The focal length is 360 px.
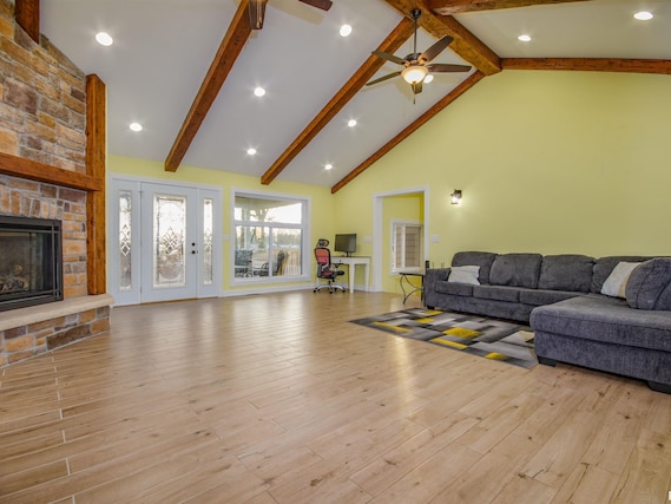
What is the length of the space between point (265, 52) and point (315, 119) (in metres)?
1.66

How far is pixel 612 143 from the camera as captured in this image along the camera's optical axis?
4795 mm

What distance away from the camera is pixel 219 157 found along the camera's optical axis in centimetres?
650

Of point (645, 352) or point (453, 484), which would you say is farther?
point (645, 352)

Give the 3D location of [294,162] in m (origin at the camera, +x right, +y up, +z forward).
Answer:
(-0.84, 1.83, 7.25)

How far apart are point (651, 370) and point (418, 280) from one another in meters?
5.18

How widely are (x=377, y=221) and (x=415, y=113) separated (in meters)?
2.33

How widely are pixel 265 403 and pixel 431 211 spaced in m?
5.29

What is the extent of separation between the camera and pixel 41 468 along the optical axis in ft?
5.36

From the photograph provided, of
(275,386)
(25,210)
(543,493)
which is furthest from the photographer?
(25,210)

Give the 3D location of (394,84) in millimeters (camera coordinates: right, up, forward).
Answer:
(967, 2753, 5866)

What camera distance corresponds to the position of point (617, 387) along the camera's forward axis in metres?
2.71

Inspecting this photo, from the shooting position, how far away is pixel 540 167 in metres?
5.46

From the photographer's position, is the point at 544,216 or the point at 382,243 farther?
the point at 382,243

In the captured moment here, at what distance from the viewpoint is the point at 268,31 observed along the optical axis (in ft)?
14.1

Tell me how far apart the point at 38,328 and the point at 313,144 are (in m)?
5.09

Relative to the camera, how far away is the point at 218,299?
674cm

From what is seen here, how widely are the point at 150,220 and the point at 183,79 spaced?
2.55 metres

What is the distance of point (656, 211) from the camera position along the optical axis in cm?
446

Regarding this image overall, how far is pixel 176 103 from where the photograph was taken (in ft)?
16.3

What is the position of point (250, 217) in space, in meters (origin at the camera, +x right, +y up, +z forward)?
(-1.81, 0.73, 7.53)

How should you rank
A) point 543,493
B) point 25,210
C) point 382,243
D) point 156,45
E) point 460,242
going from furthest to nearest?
point 382,243 > point 460,242 > point 156,45 > point 25,210 > point 543,493

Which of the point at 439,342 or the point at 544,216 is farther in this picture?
the point at 544,216
